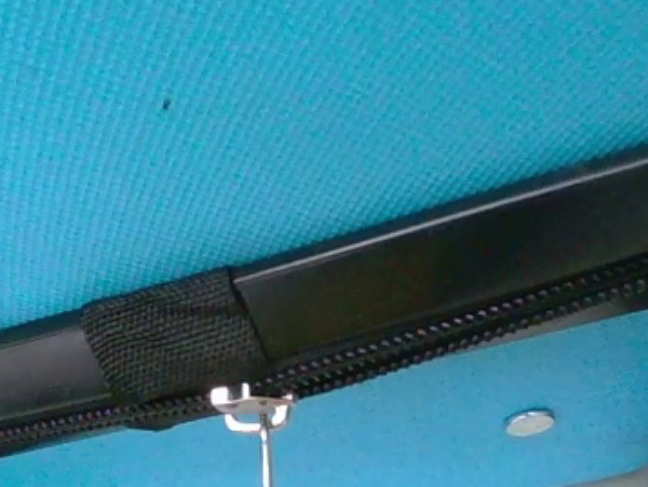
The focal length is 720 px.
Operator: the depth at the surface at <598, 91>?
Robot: 78 millimetres
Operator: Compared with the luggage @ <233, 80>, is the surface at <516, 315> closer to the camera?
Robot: No
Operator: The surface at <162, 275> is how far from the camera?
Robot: 91 millimetres
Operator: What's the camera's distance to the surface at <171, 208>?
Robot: 83 millimetres
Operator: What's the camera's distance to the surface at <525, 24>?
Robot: 71 millimetres
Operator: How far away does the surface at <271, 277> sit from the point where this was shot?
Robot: 88 millimetres
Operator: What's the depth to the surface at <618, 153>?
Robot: 83 millimetres
